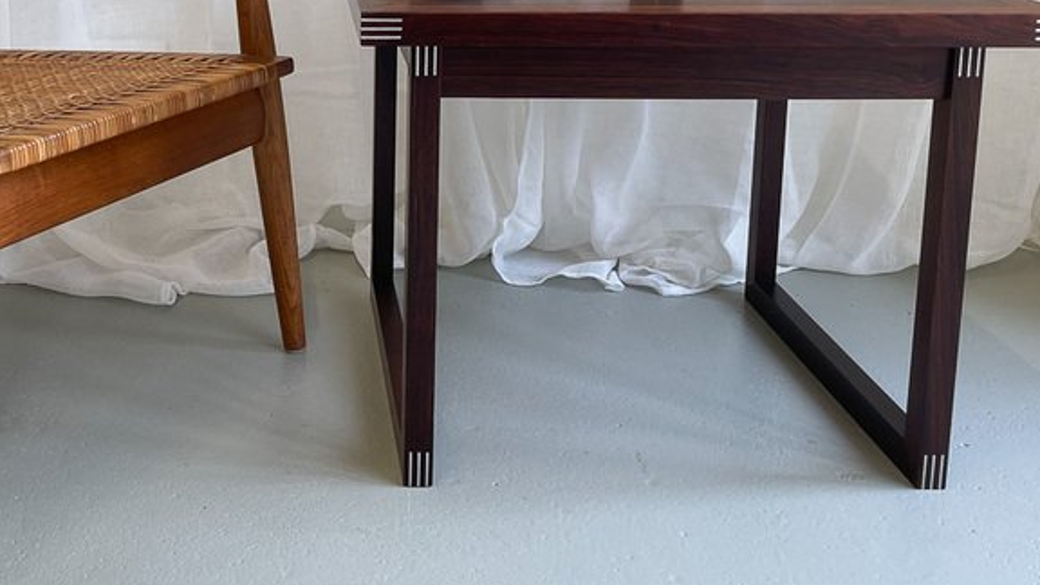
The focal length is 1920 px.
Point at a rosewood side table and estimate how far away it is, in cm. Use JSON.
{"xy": [696, 55], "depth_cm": 148.0}
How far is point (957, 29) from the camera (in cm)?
143.8
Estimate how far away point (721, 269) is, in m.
1.99
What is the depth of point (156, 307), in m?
1.95
